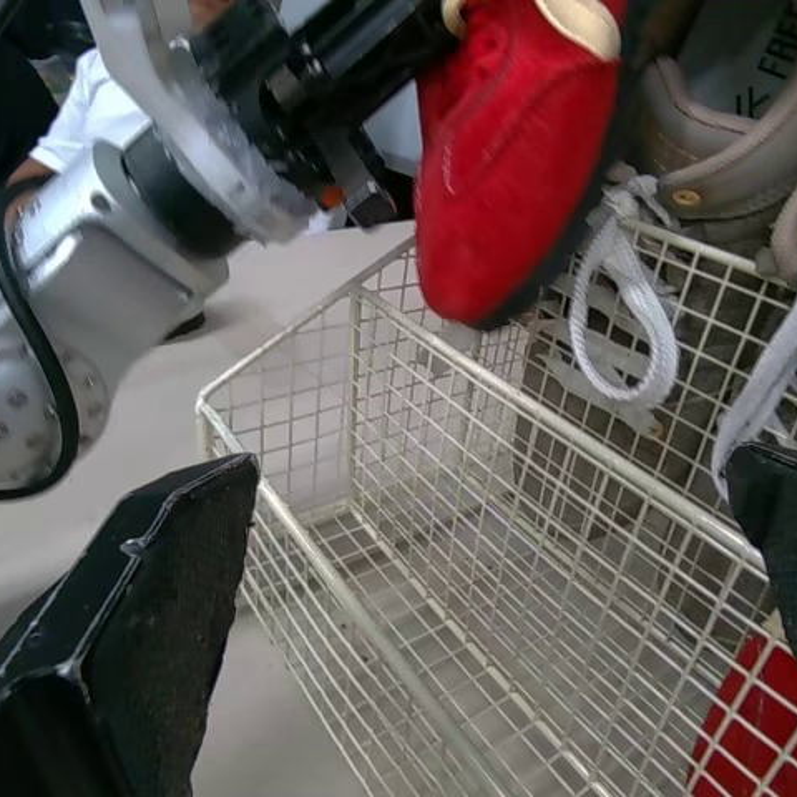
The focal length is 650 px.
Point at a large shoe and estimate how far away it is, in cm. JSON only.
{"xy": [517, 112], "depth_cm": 16.0}
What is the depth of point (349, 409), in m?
0.33
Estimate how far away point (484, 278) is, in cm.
17.4
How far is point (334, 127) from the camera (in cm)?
18.9
